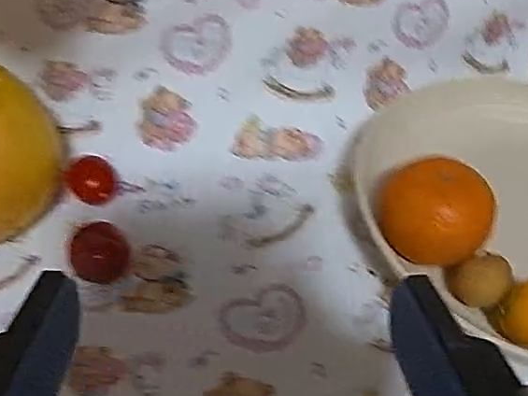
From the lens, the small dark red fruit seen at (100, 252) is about 23.5 cm away.
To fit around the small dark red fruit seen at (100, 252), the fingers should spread 2.6 cm.
